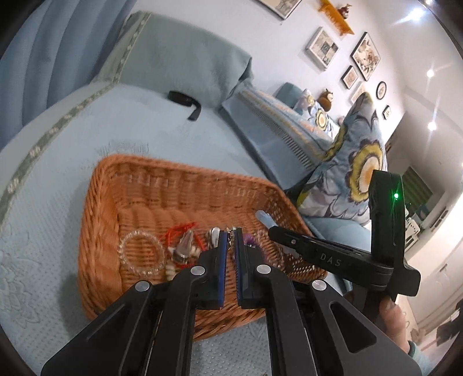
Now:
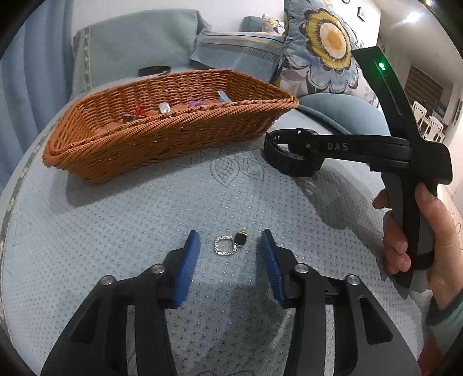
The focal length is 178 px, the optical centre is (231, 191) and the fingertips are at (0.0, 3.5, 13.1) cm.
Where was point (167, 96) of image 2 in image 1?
[211, 198]
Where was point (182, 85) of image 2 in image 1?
[229, 191]
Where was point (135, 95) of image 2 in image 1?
[179, 184]
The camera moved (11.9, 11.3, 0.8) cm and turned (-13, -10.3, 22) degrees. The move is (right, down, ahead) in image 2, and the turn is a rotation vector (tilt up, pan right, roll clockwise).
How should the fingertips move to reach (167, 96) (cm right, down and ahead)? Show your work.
Same point in image 1: (211, 198)
Lens distortion: too large to triangulate
Estimated depth ≈ 25.3 cm
Right of the camera ≈ -10.7 cm
Down from the camera ≈ -15.8 cm
From the fingertips = (right, down, depth) - fingertips = (-10.7, -15.8, 25.3) - (0.0, 3.5, 13.1) = (-10.7, -19.3, 12.2) cm
Would the fingertips close on that exact spot? no
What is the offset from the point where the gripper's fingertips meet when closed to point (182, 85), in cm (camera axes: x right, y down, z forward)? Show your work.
Same point in image 1: (229, 191)
Lens distortion: too large to triangulate
Estimated depth ≈ 25.9 cm
Right of the camera ≈ -8.5 cm
Down from the camera ≈ -18.1 cm
From the fingertips = (right, down, depth) - fingertips = (-8.5, -18.1, 25.9) - (0.0, 3.5, 13.1) = (-8.5, -21.6, 12.8) cm
Would the fingertips close on that exact spot? no
